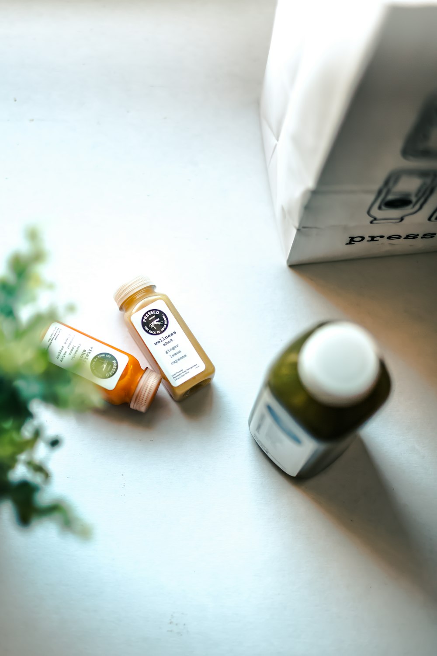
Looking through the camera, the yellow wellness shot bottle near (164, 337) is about 53.1 cm away.
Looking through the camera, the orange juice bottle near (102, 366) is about 52.0 cm away.
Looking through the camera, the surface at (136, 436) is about 54.4 cm away.
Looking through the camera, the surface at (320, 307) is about 58.5 cm away.
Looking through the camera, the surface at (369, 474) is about 54.1 cm away.
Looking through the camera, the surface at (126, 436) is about 54.4 cm away.
